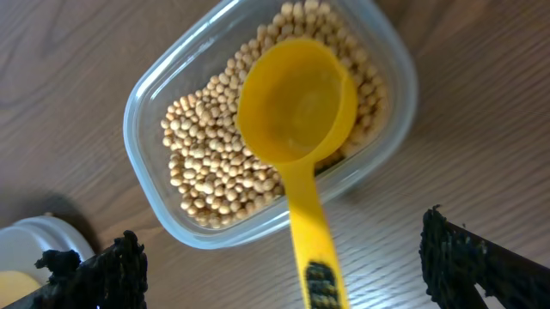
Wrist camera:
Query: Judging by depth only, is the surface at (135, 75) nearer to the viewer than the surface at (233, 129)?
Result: no
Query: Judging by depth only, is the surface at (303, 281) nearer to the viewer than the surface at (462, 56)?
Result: yes
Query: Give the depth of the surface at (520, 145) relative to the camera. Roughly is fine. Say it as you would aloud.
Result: one hundred sixty-nine millimetres
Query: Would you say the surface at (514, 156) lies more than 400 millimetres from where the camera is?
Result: no
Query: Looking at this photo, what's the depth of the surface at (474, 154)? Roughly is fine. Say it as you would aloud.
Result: one hundred seventy-seven millimetres
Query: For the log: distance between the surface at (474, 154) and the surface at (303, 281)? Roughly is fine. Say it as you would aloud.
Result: one hundred thirty-eight millimetres
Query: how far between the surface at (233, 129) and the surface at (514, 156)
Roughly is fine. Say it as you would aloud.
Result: one hundred seventy-seven millimetres
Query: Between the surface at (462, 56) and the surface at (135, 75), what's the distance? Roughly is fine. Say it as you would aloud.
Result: two hundred seventy millimetres
